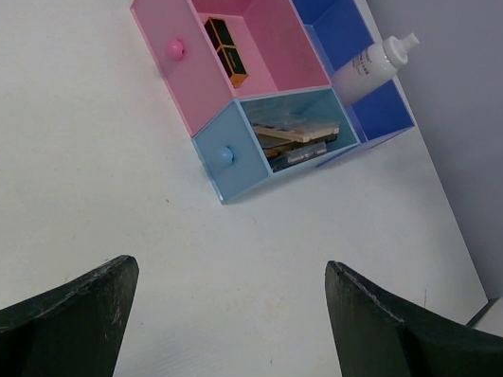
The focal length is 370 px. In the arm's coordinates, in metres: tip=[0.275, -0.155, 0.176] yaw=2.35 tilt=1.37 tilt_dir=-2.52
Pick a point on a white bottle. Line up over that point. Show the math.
White bottle: pixel (377, 65)
Where the gripper would land: (98, 325)
Error right in the image ~ 0.213 m
Error up in the image ~ 0.287 m
Image right, in the arm's axes = (cos(yaw), sin(yaw)) = (cos(2.35), sin(2.35)) = (-0.703, 0.711)
Image up, in the arm's axes = (-sin(yaw), cos(yaw)) = (-0.711, -0.703)
Move = error right * image right + error up * image up = 0.213 * (-0.703, 0.711) + 0.287 * (-0.711, -0.703) = (-0.354, -0.050) m
New position = tip + move = (0.275, -0.155) + (-0.354, -0.050) = (-0.079, -0.205) m
Length of the move = sqrt((-0.354)**2 + (-0.050)**2) = 0.358 m
Lined up before moving (within 0.02 m)? 0.358 >= 0.02, so no
